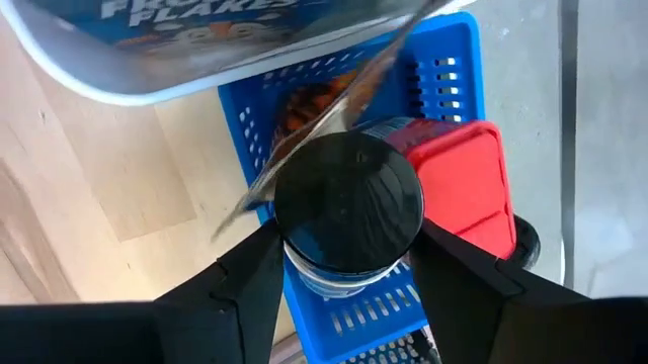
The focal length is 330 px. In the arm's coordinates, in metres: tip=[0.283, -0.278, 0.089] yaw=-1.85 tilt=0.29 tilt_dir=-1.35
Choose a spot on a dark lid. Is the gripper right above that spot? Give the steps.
Dark lid: pixel (347, 195)
Where the gripper would land: (354, 235)
Error right in the picture ≈ -0.007 m
Error up in the picture ≈ 0.019 m
Picture right, in the arm's axes = (cos(yaw), sin(yaw)) = (cos(-1.85), sin(-1.85)) = (-0.276, -0.961)
Picture up, in the arm's axes = (-sin(yaw), cos(yaw)) = (0.961, -0.276)
Move = error right × picture right + error up × picture up = -0.007 × (-0.276, -0.961) + 0.019 × (0.961, -0.276) = (0.020, 0.001) m
Target = tip + move = (0.283, -0.278) + (0.020, 0.001) = (0.303, -0.277) m
Distance to move = √(0.020² + 0.001²) = 0.02002 m
Lined up (within 0.02 m)? 0.02002 ≥ 0.02, so no
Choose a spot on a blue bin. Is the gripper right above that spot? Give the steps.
Blue bin: pixel (347, 325)
Where the gripper would land: (354, 235)
Error right in the picture ≈ 0.019 m, ignoring height (the point only appears left of the landing spot because of the viewpoint)
Error up in the picture ≈ -0.077 m
Picture right, in the arm's axes = (cos(yaw), sin(yaw)) = (cos(-1.85), sin(-1.85)) = (-0.276, -0.961)
Picture up, in the arm's axes = (-sin(yaw), cos(yaw)) = (0.961, -0.276)
Move = error right × picture right + error up × picture up = 0.019 × (-0.276, -0.961) + (-0.077) × (0.961, -0.276) = (-0.079, 0.003) m
Target = tip + move = (0.283, -0.278) + (-0.079, 0.003) = (0.204, -0.275) m
Distance to move = √((-0.079)² + 0.003²) = 0.079 m
Lined up (within 0.02 m)? 0.079 ≥ 0.02, so no
